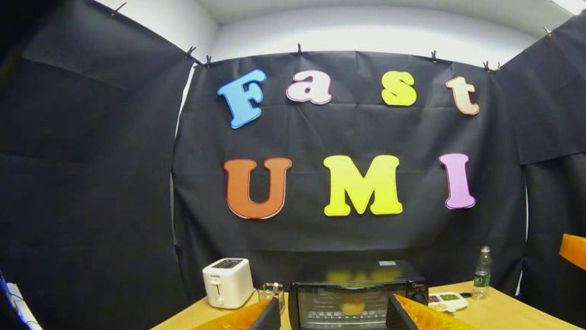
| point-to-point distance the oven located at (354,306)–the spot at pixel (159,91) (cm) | 121 |
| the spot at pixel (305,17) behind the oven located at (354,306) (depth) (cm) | 112 |
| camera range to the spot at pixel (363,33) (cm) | 134 |
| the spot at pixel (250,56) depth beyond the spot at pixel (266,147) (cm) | 19 |
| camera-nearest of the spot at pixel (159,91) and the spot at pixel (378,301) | spot at pixel (378,301) |
